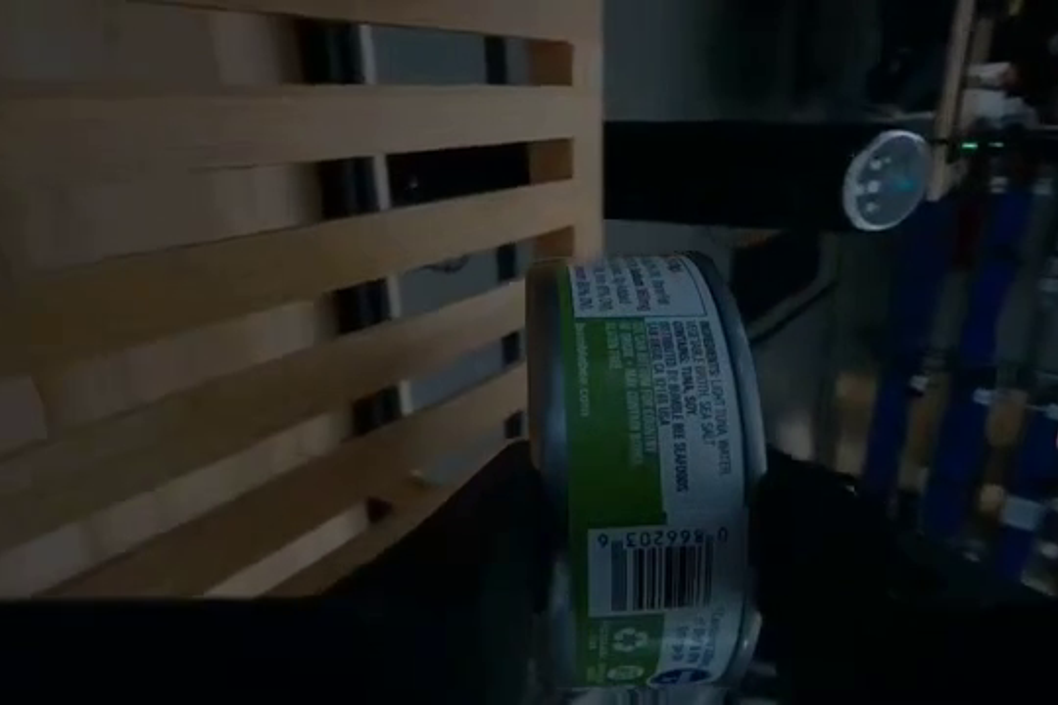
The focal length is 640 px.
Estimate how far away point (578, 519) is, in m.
0.09
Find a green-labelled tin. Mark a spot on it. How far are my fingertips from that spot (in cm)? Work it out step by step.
Where the fingertips would meet: at (639, 464), depth ≈ 10.9 cm
Green-labelled tin: at (645, 467), depth ≈ 9.1 cm
Forward = object depth − fingertip depth = 9.1 − 10.9 = -1.8 cm
Right of the fingertips ≈ -0.1 cm
Down from the fingertips ≈ -0.3 cm
Total distance = √(forward² + right² + down²) = √((-1.8)² + (-0.1)² + (-0.3)²) = 1.8 cm
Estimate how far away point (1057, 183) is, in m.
3.94
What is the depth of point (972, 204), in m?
4.05
